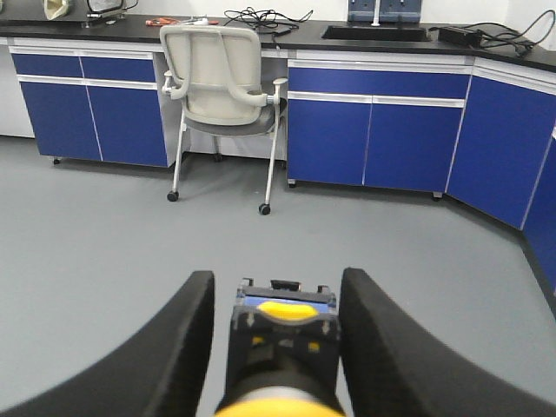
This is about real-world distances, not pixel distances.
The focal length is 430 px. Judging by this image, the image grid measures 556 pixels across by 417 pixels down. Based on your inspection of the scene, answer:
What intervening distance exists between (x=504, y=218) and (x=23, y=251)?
2057 mm

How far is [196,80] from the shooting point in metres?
1.870

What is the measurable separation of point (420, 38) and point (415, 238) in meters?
1.044

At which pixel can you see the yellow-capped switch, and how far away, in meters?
[286, 334], 0.098 meters

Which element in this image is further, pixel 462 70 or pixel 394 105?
pixel 394 105

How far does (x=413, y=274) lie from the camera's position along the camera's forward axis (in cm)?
169.6

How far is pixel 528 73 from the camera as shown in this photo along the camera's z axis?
1632mm

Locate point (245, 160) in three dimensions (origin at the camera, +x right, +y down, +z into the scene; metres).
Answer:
(-0.195, -0.217, 2.649)

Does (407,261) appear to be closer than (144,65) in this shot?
Yes

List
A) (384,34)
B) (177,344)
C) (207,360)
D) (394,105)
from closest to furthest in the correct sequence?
1. (177,344)
2. (207,360)
3. (394,105)
4. (384,34)

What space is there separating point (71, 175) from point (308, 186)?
1.336 meters

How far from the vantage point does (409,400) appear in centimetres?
6.6

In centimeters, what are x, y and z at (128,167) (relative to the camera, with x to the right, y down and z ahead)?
(-88.0, -16.7, 255.6)

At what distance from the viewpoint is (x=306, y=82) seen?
78.21 inches

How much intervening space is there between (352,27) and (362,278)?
7.775 ft

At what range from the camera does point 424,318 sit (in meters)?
1.499

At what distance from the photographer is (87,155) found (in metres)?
2.446

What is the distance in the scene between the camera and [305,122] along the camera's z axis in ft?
6.829
